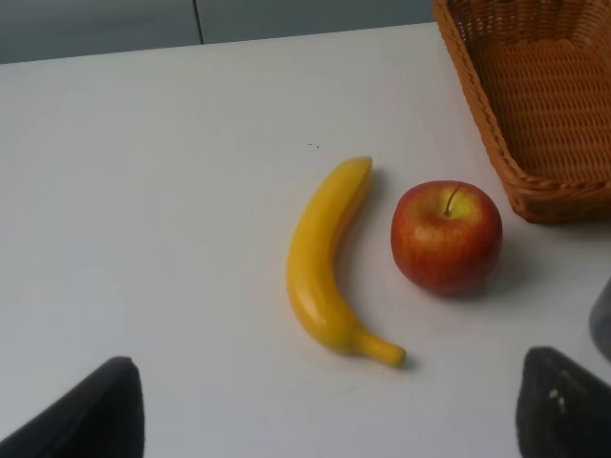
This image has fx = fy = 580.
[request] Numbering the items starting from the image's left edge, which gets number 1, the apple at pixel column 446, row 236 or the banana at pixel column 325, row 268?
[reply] The banana
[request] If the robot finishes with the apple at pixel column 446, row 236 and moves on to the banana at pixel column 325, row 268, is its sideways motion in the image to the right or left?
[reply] Left
